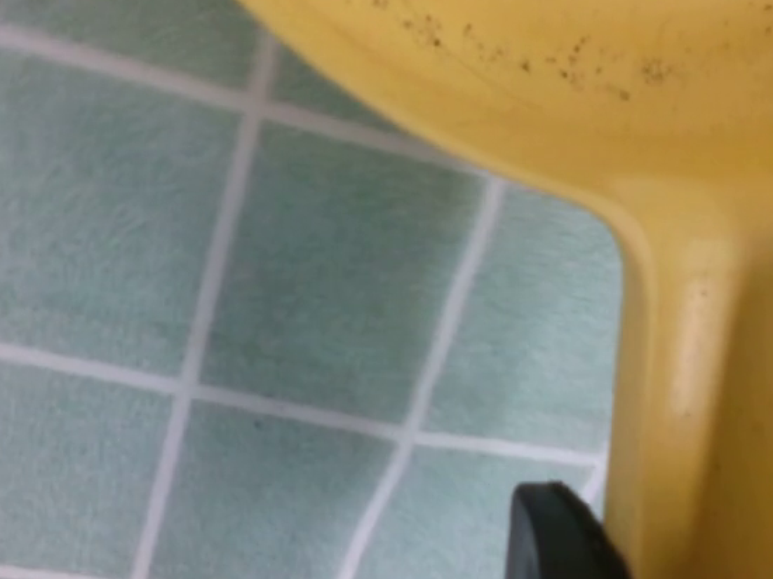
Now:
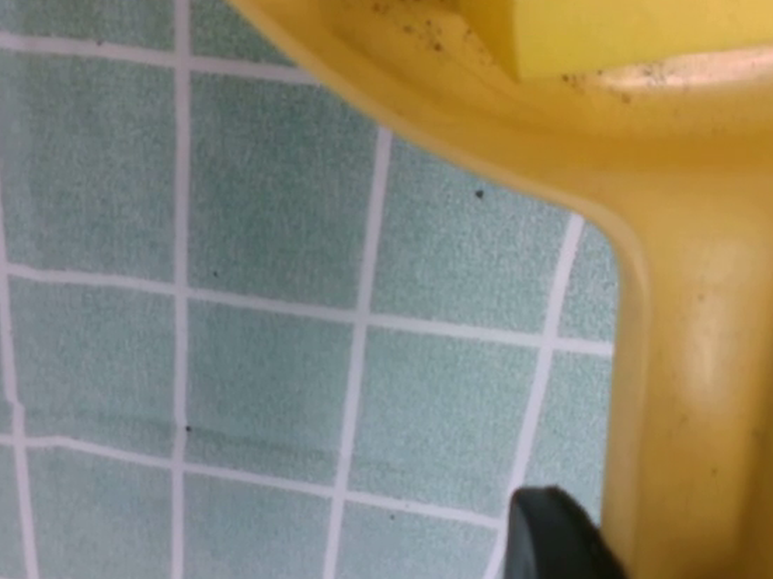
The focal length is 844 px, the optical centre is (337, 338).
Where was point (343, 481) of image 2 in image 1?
[193, 370]
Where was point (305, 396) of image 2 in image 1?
[150, 231]
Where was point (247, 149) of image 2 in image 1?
out of view
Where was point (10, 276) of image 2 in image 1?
out of view
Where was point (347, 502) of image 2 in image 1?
[195, 402]
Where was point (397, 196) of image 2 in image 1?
out of view
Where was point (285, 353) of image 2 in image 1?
[128, 158]
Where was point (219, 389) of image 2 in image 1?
[16, 210]
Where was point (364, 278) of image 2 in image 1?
[260, 43]
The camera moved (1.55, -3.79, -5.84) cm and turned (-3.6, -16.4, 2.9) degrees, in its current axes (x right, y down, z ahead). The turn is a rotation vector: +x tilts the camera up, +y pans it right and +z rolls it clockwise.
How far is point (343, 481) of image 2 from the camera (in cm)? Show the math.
In image 1: (193, 370)
Lens distortion: small
With the camera's turn undone = (193, 370) rotated by (3.6, 16.4, -2.9) degrees = (437, 318)
Shift in y = 318 - 481 = -163 px
Pixels from centre = 318 - 338 = -20 px
Depth = (focal length * move down - pixels from centre * move ahead) / shift = (844 * (-3.79) - (-20) * (-5.84)) / (-163) = (-3198.76 - 116.8) / (-163) = -3315.56 / (-163) = 20.3 cm
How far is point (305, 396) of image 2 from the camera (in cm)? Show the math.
In image 1: (150, 231)
Lens distortion: small
With the camera's turn undone = (150, 231) rotated by (3.6, 16.4, -2.9) degrees = (388, 183)
Shift in y = 183 - 396 = -213 px
Pixels from centre = 183 - 338 = -155 px
Depth = (focal length * move down - pixels from centre * move ahead) / shift = (844 * (-3.79) - (-155) * (-5.84)) / (-213) = (-3198.76 - 905.2) / (-213) = -4103.96 / (-213) = 19.3 cm
